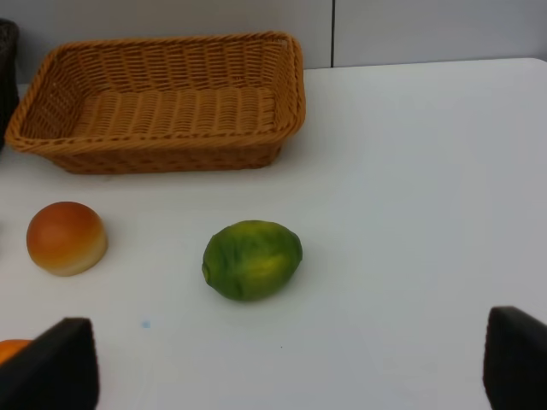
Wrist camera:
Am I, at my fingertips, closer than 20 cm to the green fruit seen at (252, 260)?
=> Nope
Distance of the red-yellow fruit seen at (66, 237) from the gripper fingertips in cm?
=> About 36.5 cm
